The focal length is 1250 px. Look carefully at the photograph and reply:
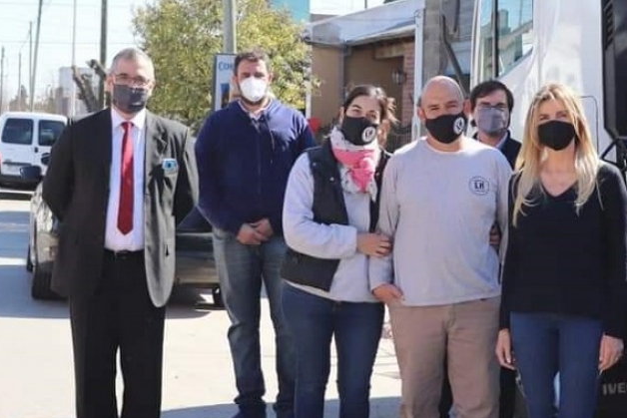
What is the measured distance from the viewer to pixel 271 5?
94.3 feet

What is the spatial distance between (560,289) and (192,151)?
93.4 inches

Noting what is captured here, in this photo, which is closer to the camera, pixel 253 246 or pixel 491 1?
pixel 253 246

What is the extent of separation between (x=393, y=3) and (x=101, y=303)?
28.1 m

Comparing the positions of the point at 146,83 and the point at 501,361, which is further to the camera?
the point at 146,83

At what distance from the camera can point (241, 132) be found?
278 inches

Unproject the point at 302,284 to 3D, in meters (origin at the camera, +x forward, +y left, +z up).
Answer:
(5.74, 0.05, -0.35)

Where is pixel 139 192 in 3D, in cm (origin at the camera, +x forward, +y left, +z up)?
(618, 85, 8)

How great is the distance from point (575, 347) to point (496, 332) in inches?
20.2

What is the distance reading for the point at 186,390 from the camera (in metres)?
8.49

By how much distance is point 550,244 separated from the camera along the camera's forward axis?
4.97 m

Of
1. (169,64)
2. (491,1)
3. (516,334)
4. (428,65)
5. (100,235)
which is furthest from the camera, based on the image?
(169,64)

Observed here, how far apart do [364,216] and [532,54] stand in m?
2.47

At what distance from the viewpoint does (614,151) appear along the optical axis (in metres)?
6.99

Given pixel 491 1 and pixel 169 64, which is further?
pixel 169 64

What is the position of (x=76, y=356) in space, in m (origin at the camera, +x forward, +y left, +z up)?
(6.23, 1.16, -0.73)

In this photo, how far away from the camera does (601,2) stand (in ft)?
23.2

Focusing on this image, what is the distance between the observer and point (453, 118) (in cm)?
537

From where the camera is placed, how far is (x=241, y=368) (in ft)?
23.6

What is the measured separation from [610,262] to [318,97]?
2709cm

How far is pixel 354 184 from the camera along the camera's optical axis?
19.0ft

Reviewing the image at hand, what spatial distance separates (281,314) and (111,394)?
124 cm

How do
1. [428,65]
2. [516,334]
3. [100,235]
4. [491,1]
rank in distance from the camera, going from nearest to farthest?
[516,334]
[100,235]
[491,1]
[428,65]
